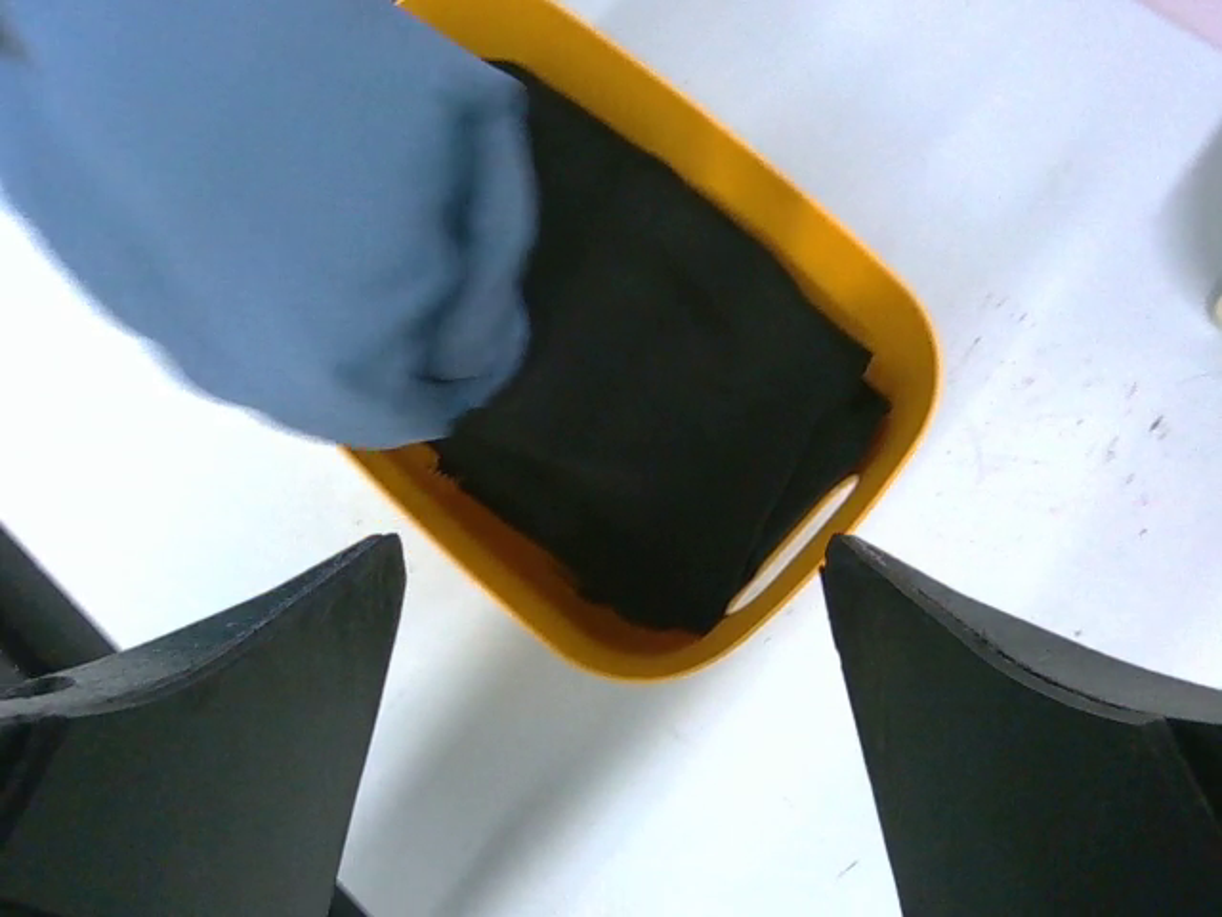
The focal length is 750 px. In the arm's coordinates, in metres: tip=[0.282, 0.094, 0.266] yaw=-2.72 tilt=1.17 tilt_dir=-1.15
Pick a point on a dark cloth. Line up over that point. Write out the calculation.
Dark cloth: pixel (684, 409)
Going straight down, the gripper lands at: (615, 620)
Offset right in the picture ≈ 0.032 m
Offset up in the picture ≈ 0.088 m
Picture right, in the arm's axes = (cos(yaw), sin(yaw)) = (cos(-2.72), sin(-2.72)) = (-0.912, -0.409)
Picture up, in the arm's axes = (-sin(yaw), cos(yaw)) = (0.409, -0.912)
Move = offset right * picture right + offset up * picture up = 0.032 * (-0.912, -0.409) + 0.088 * (0.409, -0.912) = (0.007, -0.093) m
Goal = tip + move = (0.282, 0.094) + (0.007, -0.093) = (0.289, 0.001) m
Distance to move = sqrt(0.007^2 + (-0.093)^2) = 0.093 m
Lined up to begin with (within 0.02 m)? 0.093 >= 0.02, so no
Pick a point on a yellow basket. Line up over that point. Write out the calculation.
Yellow basket: pixel (850, 287)
Going straight down, the gripper lands at: (615, 620)
Offset right in the picture ≈ 0.104 m
Offset up in the picture ≈ 0.136 m
Picture right, in the arm's axes = (cos(yaw), sin(yaw)) = (cos(-2.72), sin(-2.72)) = (-0.912, -0.409)
Picture up, in the arm's axes = (-sin(yaw), cos(yaw)) = (0.409, -0.912)
Move = offset right * picture right + offset up * picture up = 0.104 * (-0.912, -0.409) + 0.136 * (0.409, -0.912) = (-0.039, -0.167) m
Goal = tip + move = (0.282, 0.094) + (-0.039, -0.167) = (0.243, -0.073) m
Distance to move = sqrt((-0.039)^2 + (-0.167)^2) = 0.171 m
Lined up to begin with (within 0.02 m)? 0.171 >= 0.02, so no
